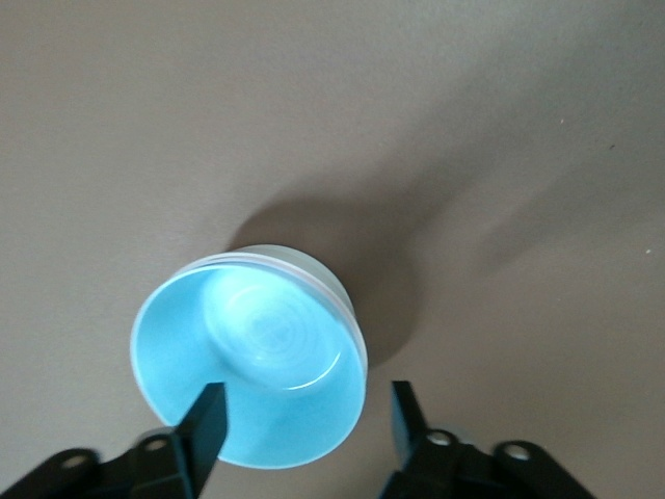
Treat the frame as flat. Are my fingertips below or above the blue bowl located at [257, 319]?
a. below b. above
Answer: a
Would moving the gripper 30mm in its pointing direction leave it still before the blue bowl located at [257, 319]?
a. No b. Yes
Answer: b
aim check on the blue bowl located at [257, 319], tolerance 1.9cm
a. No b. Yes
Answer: a
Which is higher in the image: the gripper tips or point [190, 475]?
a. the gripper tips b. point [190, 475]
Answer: a
